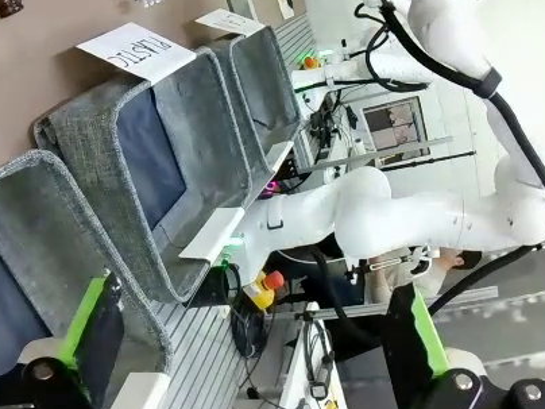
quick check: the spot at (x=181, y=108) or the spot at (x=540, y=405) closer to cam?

That would be the spot at (x=540, y=405).

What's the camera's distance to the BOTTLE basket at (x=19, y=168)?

About 323 millimetres.

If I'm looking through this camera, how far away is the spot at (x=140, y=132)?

Roughly 618 millimetres from the viewpoint.

